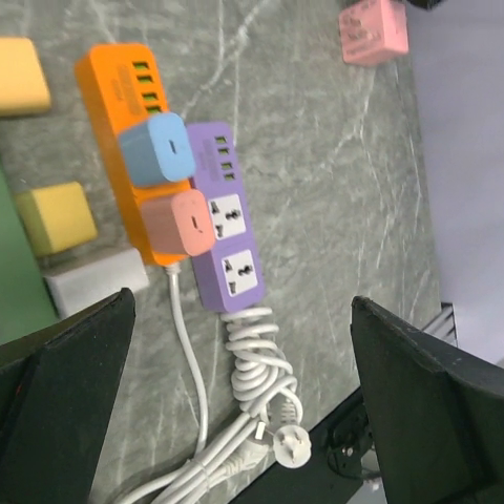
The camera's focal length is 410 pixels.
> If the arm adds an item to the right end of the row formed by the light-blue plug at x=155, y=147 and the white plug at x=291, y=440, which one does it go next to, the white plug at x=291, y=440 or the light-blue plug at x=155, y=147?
the white plug
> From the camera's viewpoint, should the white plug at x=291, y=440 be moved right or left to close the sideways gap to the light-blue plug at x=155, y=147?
left
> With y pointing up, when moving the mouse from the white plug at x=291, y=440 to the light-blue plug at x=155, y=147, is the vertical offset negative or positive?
positive
